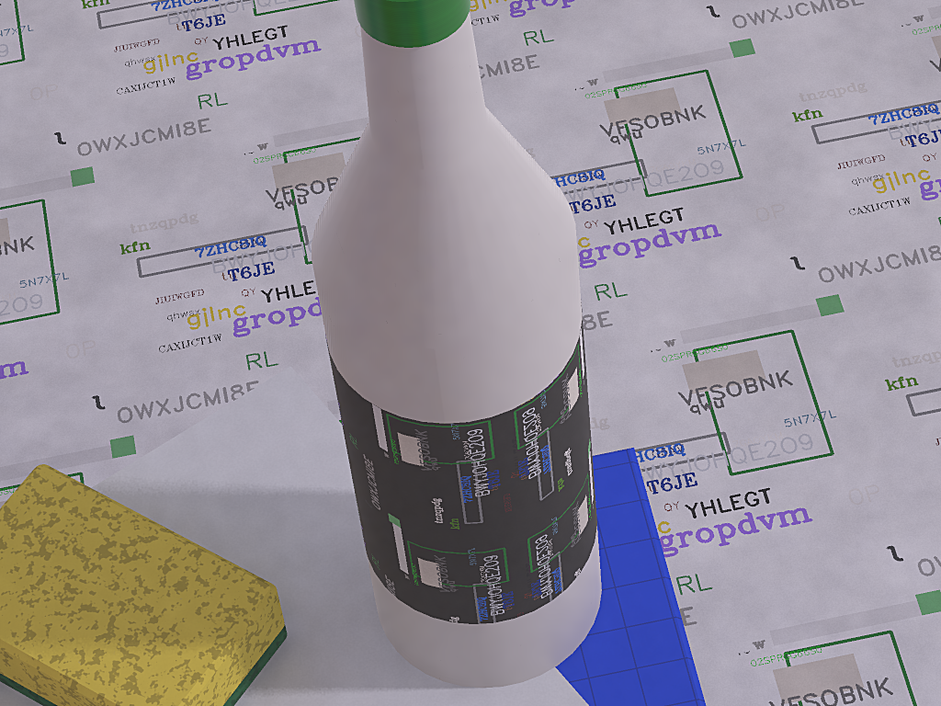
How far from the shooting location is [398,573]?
3.074 feet

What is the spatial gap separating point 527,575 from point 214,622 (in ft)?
0.35

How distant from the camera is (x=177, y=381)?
73.93 inches

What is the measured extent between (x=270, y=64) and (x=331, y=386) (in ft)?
0.91

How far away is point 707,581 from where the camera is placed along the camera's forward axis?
5.776 feet

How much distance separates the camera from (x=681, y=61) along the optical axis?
6.587 feet

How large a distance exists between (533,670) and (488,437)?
0.14 meters

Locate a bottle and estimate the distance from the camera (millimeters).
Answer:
(459,364), 834 millimeters

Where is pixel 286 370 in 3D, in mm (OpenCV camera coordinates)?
(-66, 6, 1060)

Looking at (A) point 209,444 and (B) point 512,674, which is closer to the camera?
(B) point 512,674

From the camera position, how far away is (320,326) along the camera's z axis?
1.90 meters

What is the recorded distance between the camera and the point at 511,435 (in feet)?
2.85

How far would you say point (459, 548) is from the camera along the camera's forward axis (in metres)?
0.91

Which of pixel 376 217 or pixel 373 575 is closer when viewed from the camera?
pixel 376 217

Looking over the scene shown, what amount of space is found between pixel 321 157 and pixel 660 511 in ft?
1.19

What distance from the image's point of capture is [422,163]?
79.8 cm

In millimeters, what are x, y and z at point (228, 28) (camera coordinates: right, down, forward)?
(-167, -224, 2057)

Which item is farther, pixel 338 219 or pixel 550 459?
pixel 550 459
